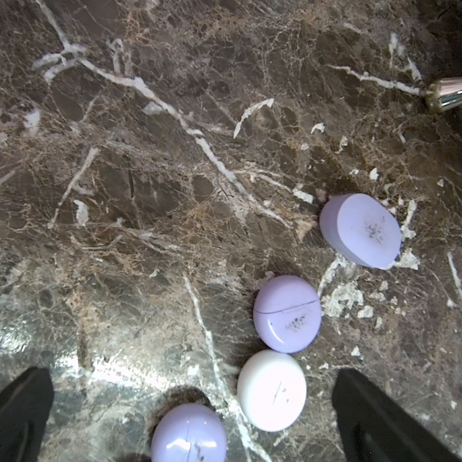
Input: How wide is the lilac case at column 286, row 313, for grasping purposes? Reply in plain English.
Output: It measures about 4.8 centimeters.
Input: How far does the camera sit from the lilac case at column 286, row 313? Reply in plain English.
Output: The lilac case at column 286, row 313 sits about 20.3 centimeters away.
